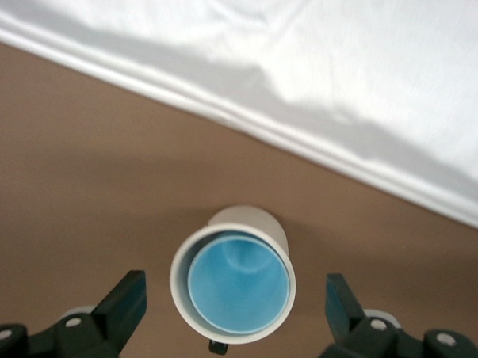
From the fingertips, the distance to the blue cup comes to 118mm.
